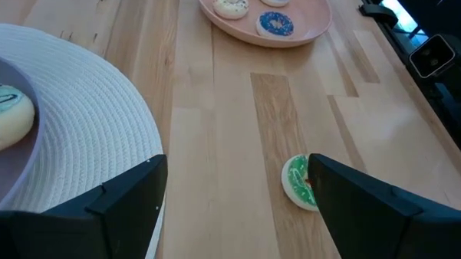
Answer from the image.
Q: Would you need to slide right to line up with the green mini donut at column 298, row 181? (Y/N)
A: Y
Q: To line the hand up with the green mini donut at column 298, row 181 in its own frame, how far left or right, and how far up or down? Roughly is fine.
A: right by 6 cm, down by 6 cm
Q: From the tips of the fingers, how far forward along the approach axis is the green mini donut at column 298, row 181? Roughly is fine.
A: 8 cm
